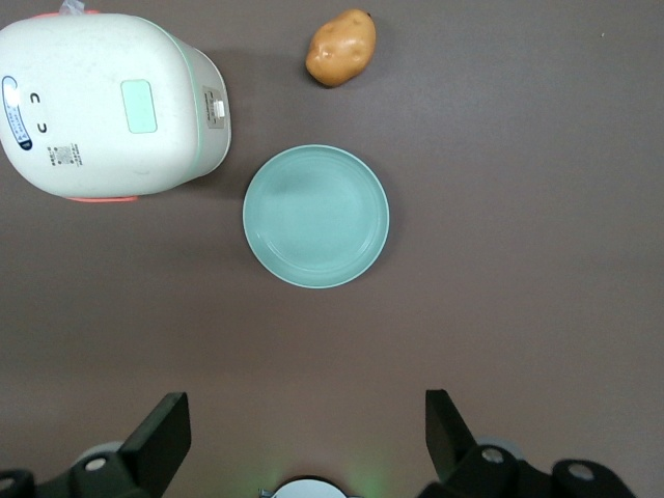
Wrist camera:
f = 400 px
If the potato @ [342, 47] is dragged toward the pale green button @ [137, 92], which side of the potato @ [342, 47] trails, left or right? Answer: Right
Reading this photo left to right like a line of text, which comes first, the potato @ [342, 47] or the pale green button @ [137, 92]? Answer: The pale green button
